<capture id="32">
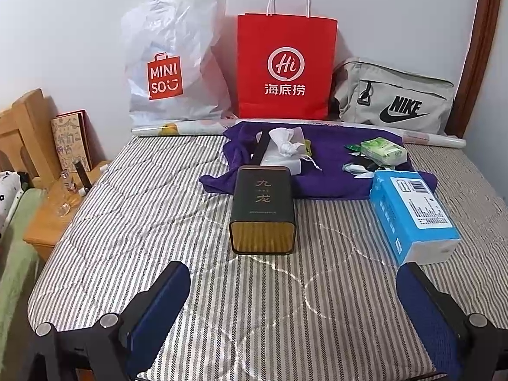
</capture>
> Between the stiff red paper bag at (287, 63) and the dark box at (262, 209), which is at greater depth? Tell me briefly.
My answer is the stiff red paper bag.
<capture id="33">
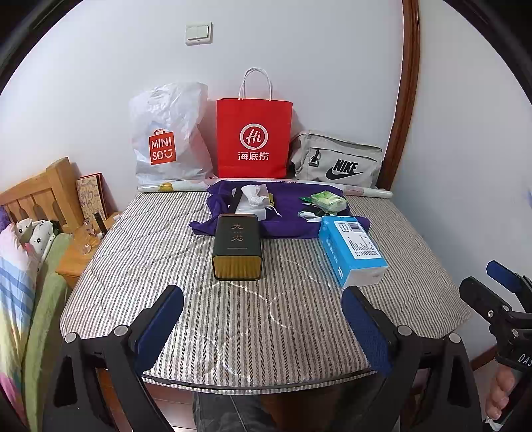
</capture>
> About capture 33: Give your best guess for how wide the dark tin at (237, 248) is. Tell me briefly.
Something like 7.8 centimetres.
